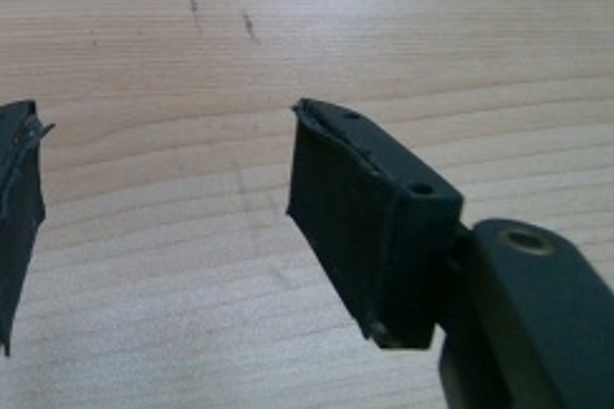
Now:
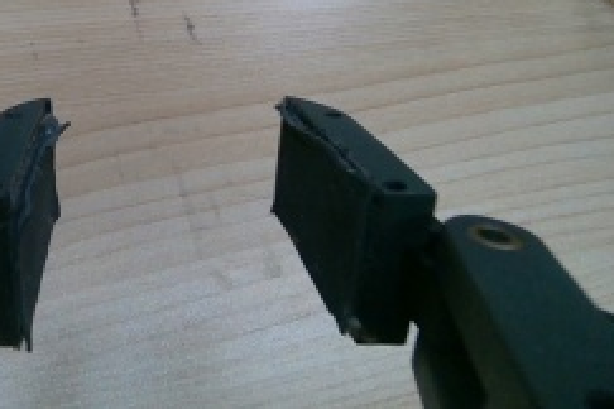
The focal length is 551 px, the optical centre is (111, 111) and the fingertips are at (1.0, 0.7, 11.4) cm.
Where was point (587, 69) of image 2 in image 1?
out of view
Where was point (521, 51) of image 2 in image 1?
[586, 69]
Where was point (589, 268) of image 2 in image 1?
out of view
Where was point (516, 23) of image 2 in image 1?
[581, 41]
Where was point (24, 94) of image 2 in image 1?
[83, 82]
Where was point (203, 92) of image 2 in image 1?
[263, 90]
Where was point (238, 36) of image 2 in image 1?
[298, 37]
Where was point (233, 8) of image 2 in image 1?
[293, 9]
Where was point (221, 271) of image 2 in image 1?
[279, 270]
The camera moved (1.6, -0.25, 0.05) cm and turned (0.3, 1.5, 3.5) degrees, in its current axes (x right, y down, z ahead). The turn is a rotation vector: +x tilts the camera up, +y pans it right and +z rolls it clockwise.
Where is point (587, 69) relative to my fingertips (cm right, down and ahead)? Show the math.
Same point in image 1: out of view, so can't triangulate
Depth ≈ 21.8 cm
Right of the camera ≈ 19.1 cm
Down from the camera ≈ -1.7 cm
Offset = (right, down, depth) - fingertips = (19.1, -1.7, 21.8) - (1.0, 0.7, 11.4) = (18.1, -2.4, 10.4) cm
Would the fingertips close on that exact spot? no
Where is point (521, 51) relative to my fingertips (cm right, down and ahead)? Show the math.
Same point in image 1: (586, 69)
Lens distortion: small
Without the rotation = (586, 69) rotated by (-0.3, -1.5, -3.5) degrees = (558, 45)
Shift in x = 558 - 521 = 37 px
Pixels from centre = 558 - 111 = 447 px
Depth = (focal length × move right - pixels from centre × move ahead) / shift = (551 × 1.6 - 447 × 0.05) / 37 = (881.6 - 22.35) / 37 = 859.25 / 37 = 23.2 cm
Right of the camera ≈ 17.5 cm
Down from the camera ≈ -2.6 cm
Offset = (right, down, depth) - fingertips = (17.5, -2.6, 23.2) - (1.0, 0.7, 11.4) = (16.5, -3.3, 11.8) cm
Would the fingertips close on that exact spot? no
